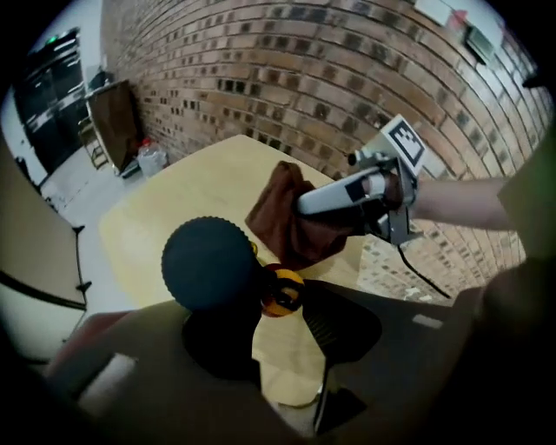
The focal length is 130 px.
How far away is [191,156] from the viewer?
36.3cm

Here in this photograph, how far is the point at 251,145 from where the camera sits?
0.474 meters

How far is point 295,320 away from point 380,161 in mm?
262

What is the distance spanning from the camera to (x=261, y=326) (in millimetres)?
173

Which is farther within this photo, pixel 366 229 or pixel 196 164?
pixel 196 164

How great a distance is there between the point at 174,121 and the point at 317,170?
1.017 m

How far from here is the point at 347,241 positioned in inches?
12.42

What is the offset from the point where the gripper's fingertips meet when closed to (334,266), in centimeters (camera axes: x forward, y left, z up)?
(15.6, -11.1, -5.3)

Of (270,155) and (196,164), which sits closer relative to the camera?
(196,164)

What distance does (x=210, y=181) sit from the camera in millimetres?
321

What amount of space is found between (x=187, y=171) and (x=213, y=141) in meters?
0.430

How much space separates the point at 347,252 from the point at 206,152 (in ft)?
1.737

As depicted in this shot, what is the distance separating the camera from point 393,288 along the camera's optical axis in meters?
0.746

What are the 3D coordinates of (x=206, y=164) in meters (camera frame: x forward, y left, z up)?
(0.354, 0.225, 0.165)

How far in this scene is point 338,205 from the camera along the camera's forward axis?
0.416 ft

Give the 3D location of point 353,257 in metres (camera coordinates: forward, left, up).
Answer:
(0.290, -0.180, -0.097)

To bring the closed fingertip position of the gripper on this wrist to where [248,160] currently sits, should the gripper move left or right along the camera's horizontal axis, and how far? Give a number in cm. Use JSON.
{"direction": "left", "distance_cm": 11.2}

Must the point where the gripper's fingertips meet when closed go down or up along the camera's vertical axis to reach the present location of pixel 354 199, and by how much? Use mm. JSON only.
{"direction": "up", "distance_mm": 73}

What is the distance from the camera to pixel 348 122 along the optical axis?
0.318 meters

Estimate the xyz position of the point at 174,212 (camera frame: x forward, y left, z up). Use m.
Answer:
(0.246, 0.236, 0.013)

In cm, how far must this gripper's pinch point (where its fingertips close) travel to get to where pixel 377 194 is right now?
13.2

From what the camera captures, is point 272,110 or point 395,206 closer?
point 395,206

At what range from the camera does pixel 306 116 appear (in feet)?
1.200

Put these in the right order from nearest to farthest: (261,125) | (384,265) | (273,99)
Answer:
(273,99), (261,125), (384,265)

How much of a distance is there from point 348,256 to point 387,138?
26.3 cm

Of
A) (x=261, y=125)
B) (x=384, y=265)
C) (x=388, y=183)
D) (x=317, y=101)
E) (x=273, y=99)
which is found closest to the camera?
(x=388, y=183)

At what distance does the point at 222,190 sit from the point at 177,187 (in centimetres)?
12.4
